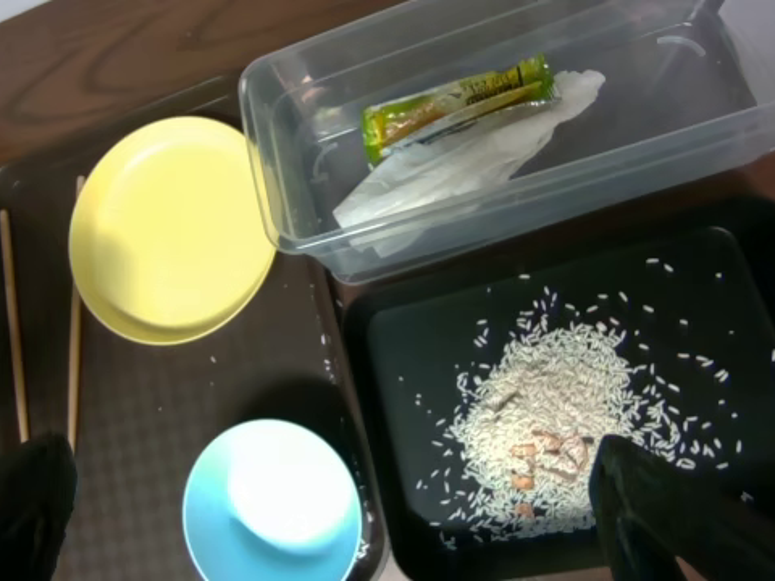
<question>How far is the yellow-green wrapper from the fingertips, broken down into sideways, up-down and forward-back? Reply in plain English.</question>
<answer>Roughly 9.7 cm right, 4.1 cm up and 31.5 cm forward.</answer>
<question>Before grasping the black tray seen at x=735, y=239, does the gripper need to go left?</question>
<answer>No</answer>
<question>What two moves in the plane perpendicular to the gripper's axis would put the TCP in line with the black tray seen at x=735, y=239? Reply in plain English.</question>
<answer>In the gripper frame, pointing the fingers straight at the black tray seen at x=735, y=239 calls for a shift of 26.0 cm right and 3.8 cm down.</answer>
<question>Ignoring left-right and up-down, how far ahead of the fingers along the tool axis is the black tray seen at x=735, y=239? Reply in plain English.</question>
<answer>24.5 cm or so.</answer>
